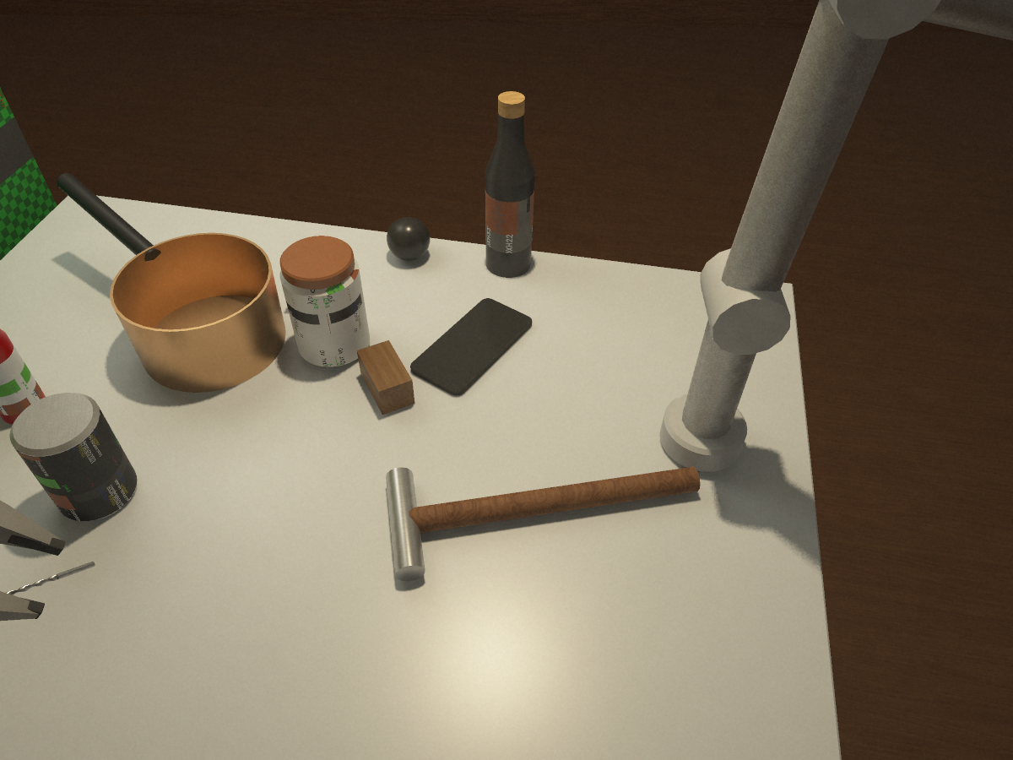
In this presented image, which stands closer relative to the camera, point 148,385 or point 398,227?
point 148,385

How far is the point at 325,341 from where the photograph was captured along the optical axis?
33.44 inches

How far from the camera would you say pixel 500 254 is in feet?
3.21

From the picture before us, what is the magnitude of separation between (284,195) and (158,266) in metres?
2.00

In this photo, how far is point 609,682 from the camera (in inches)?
25.19

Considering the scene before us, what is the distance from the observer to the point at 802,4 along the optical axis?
377.6cm

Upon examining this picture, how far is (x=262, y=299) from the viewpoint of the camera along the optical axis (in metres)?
0.83

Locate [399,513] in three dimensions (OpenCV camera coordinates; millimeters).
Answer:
(-100, 124, 721)

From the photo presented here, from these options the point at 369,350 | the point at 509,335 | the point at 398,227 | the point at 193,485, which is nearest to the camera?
the point at 193,485

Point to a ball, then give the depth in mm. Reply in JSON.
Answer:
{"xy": [408, 238], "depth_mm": 982}

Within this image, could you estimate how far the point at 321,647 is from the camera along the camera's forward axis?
658 millimetres

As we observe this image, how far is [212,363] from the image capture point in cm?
82.9

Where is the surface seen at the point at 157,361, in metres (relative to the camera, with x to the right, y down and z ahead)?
(-0.375, -0.020, 0.828)

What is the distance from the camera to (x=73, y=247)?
1.03m

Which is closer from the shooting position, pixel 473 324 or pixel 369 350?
pixel 369 350

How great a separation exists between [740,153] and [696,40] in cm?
104.5

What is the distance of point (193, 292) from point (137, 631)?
17.17 inches

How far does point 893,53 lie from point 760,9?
666 mm
